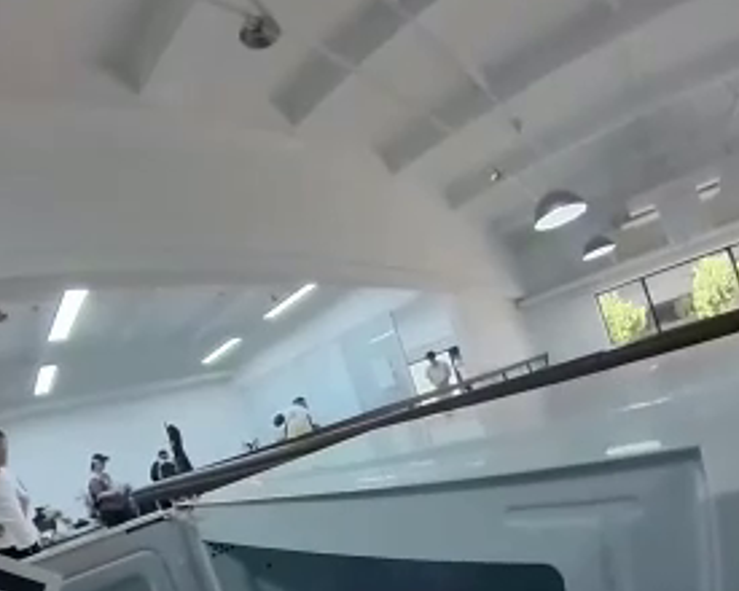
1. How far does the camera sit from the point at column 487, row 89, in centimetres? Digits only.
387.4
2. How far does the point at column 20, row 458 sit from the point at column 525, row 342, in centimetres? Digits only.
708.7
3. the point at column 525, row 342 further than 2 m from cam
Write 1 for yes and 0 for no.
1
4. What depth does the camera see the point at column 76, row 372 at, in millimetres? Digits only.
4515
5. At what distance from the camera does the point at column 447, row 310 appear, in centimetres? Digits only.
506.4
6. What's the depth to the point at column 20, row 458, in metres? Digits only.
3.833
